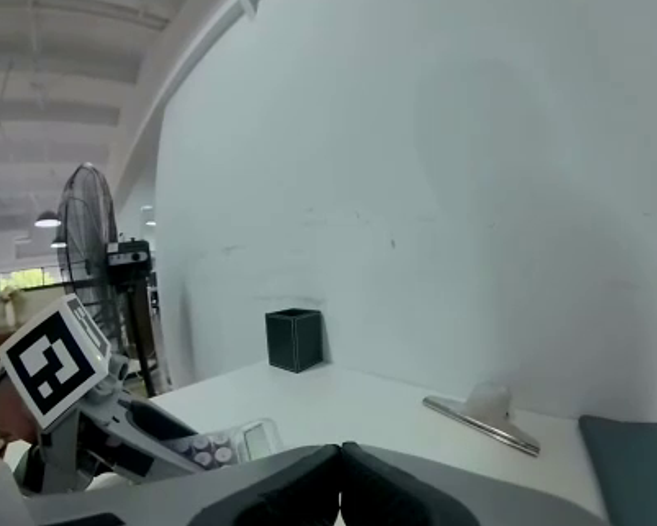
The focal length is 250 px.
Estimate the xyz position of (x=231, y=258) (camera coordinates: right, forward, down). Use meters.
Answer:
(-0.323, 0.813, -0.023)

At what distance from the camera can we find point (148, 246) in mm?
957

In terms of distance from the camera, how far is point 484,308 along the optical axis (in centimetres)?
34.0

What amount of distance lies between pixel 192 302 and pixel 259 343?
546 millimetres

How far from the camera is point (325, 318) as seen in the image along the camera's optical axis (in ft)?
1.779

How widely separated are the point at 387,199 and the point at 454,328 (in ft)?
0.857

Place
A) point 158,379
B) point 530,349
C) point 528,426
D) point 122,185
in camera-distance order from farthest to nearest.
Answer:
point 122,185 > point 158,379 > point 530,349 > point 528,426

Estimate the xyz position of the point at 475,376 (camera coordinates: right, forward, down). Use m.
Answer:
(0.241, 0.334, 0.174)

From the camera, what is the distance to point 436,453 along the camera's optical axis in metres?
0.224

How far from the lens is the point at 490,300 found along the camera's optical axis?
0.335m

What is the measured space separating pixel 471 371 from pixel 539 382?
0.111m

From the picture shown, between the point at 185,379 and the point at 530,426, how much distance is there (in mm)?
1537

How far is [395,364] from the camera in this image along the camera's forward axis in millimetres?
427

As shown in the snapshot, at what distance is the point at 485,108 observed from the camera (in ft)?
1.158

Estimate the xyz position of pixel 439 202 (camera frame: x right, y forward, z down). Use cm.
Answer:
(18.3, 39.8, -10.6)

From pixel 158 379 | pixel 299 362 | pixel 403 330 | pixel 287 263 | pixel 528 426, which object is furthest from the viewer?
pixel 158 379

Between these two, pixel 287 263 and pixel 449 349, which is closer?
pixel 449 349

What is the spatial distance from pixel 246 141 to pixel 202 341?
0.819 metres

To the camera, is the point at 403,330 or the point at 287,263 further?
the point at 287,263

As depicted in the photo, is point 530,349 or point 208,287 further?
point 208,287

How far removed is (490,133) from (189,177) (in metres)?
1.199

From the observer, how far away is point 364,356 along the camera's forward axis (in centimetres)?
47.2

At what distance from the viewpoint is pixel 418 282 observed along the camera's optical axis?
41.2 centimetres
